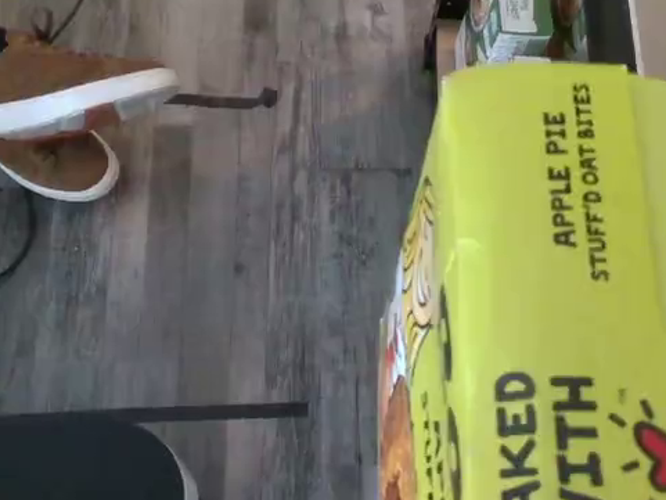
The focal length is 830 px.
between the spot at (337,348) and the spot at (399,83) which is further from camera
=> spot at (399,83)
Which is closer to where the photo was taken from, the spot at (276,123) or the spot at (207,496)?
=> spot at (207,496)
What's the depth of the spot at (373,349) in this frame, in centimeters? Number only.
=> 110.2
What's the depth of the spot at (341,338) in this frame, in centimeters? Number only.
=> 110.8
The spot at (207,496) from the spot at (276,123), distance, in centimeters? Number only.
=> 53.9
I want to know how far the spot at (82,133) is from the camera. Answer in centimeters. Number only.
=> 114.3
